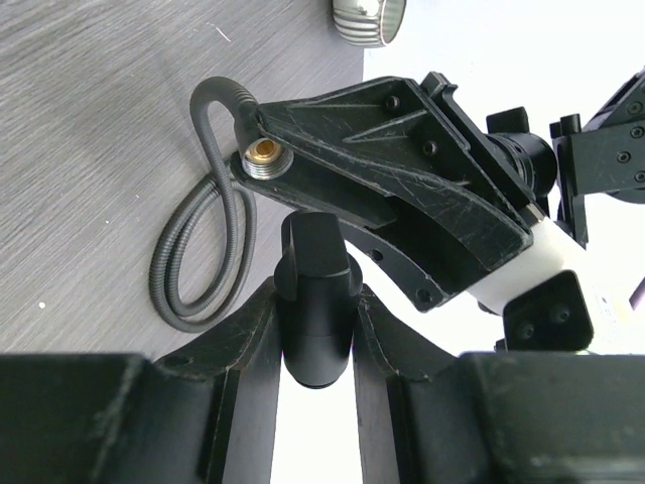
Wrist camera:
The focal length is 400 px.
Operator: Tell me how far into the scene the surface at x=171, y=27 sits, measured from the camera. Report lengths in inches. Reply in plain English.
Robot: The camera sees the surface at x=171, y=27 at a depth of 12.2 in.
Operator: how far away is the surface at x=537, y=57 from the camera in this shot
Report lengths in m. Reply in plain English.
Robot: From where the picture was taken, the surface at x=537, y=57 is about 0.588 m away.
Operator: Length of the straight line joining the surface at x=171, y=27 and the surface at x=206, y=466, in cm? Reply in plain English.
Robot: Measured point to point, the surface at x=171, y=27 and the surface at x=206, y=466 are 33.9 cm apart.
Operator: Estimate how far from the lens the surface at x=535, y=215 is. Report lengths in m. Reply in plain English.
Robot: The estimated depth of the surface at x=535, y=215 from the camera is 0.171 m.
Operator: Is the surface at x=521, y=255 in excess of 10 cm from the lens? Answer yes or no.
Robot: Yes.
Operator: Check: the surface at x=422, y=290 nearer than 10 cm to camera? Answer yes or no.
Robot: No.
